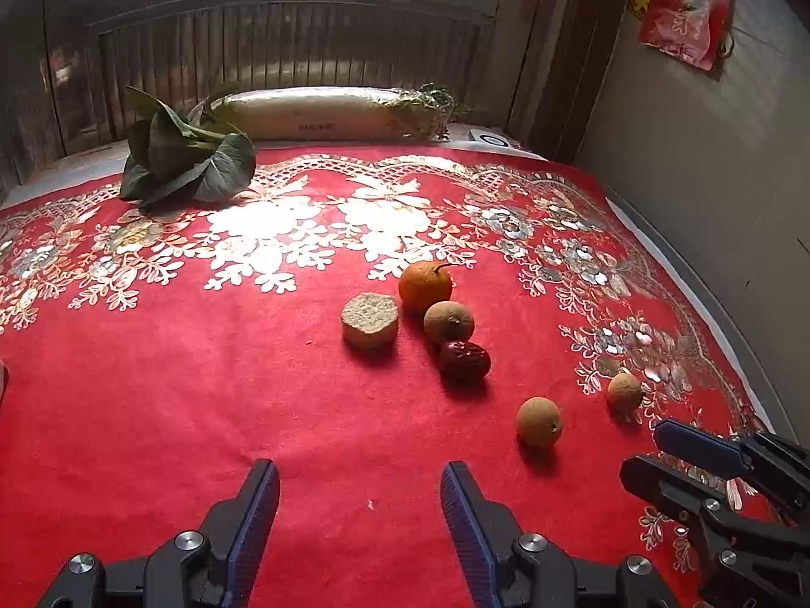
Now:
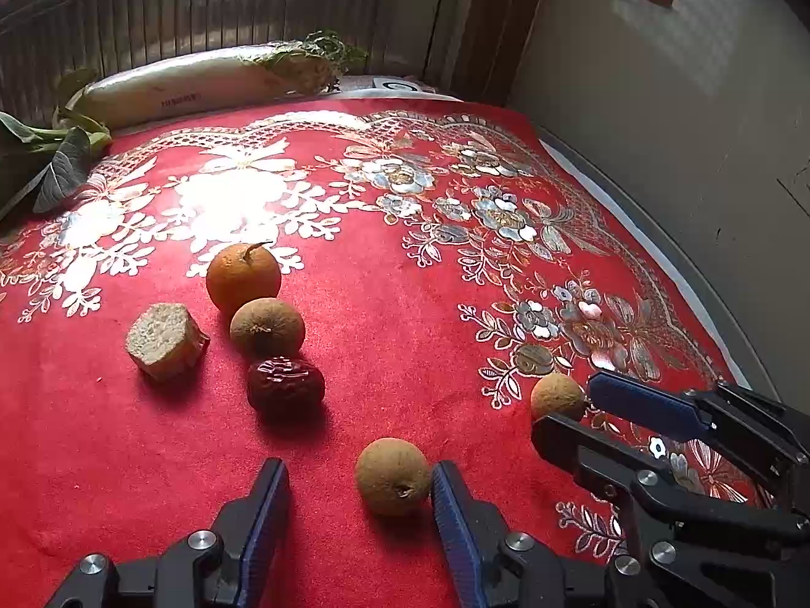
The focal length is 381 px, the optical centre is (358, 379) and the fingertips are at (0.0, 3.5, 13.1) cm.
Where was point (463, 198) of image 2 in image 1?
[555, 247]
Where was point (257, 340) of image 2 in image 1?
[450, 327]
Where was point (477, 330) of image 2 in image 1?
[571, 343]
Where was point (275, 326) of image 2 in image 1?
[461, 319]
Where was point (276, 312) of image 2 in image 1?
[462, 310]
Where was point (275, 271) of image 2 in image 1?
[449, 284]
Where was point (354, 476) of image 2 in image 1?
[513, 421]
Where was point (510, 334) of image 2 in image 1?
[592, 348]
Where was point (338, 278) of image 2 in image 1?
[480, 296]
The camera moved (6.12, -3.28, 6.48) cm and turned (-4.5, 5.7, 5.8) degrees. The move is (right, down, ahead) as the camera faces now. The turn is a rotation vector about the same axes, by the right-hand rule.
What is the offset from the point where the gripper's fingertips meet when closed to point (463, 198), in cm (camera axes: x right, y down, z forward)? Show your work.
Same point in image 1: (555, 247)
Lens distortion: too large to triangulate
Depth by eye ≈ 23.8 cm
Right of the camera ≈ 7.4 cm
Down from the camera ≈ -12.7 cm
From the fingertips = (right, down, depth) - fingertips = (7.4, -12.7, 23.8) - (0.0, 3.5, 13.1) = (7.4, -16.2, 10.7) cm
Between the fingers? no
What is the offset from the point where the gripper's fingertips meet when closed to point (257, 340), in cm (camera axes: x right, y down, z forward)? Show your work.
Same point in image 1: (450, 327)
Lens distortion: small
Without the rotation = (450, 327) rotated by (4.5, -5.7, -5.8) degrees = (405, 290)
Disparity in x = 405 - 257 = 148 px
Pixels from centre = 405 - 358 = 47 px
Depth = (focal length × move right - pixels from centre × move ahead) / disparity = (381 × 6.12 - 47 × 6.48) / 148 = (2331.72 - 304.56) / 148 = 2027.16 / 148 = 13.7 cm
Right of the camera = (x - centre x) × depth / focal length = (257 - 358) × 13.7 / 381 = -3.6 cm
Down from the camera = (y - centre y) × depth / focal length = (340 - 379) × 13.7 / 381 = -1.4 cm
From the fingertips = (right, down, depth) - fingertips = (-3.6, -1.4, 13.7) - (0.0, 3.5, 13.1) = (-3.6, -4.9, 0.6) cm
Between the fingers? no
